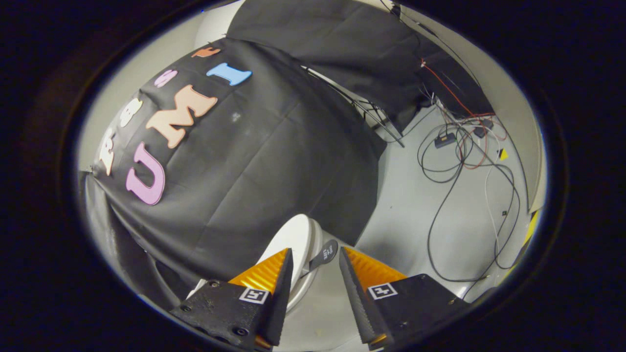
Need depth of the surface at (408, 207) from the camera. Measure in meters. 0.549 meters
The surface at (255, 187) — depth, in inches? 22.8 inches
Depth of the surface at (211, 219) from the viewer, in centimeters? 51.9 centimeters
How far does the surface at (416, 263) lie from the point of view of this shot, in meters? 0.343 meters
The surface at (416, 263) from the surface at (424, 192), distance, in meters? 0.314 meters
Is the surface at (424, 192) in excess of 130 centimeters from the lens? no
